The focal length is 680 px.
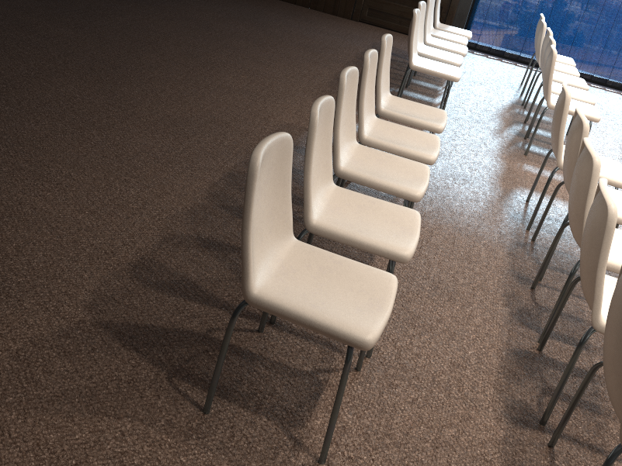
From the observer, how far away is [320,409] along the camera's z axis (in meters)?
2.50

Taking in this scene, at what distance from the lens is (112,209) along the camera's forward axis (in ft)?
11.0

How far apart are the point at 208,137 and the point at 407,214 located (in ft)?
6.35

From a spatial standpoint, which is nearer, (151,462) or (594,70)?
(151,462)

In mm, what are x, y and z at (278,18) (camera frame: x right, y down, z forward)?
(-421, -2748, 8486)

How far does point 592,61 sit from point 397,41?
2.75 metres

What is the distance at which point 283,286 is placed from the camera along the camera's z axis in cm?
226

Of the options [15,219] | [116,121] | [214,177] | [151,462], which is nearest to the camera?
[151,462]

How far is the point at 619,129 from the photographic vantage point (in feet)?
23.9

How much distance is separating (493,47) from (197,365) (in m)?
8.13

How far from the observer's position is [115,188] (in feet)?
11.7

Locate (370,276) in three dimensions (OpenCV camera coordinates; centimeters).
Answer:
(21, 15, 243)

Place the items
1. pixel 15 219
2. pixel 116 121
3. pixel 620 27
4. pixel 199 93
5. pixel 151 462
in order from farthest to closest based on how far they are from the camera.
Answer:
pixel 620 27 → pixel 199 93 → pixel 116 121 → pixel 15 219 → pixel 151 462

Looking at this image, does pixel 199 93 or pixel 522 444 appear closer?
pixel 522 444

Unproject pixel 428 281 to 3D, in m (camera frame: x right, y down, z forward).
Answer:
(0.58, 0.23, 3.46)

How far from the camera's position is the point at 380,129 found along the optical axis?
396 centimetres

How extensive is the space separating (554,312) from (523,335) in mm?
187

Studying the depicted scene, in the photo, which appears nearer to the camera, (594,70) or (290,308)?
(290,308)

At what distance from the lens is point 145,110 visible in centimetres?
462

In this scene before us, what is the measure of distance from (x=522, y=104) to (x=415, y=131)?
373cm

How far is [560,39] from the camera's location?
30.1 ft

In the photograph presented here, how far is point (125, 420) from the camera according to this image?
7.37ft

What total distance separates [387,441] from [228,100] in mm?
3390
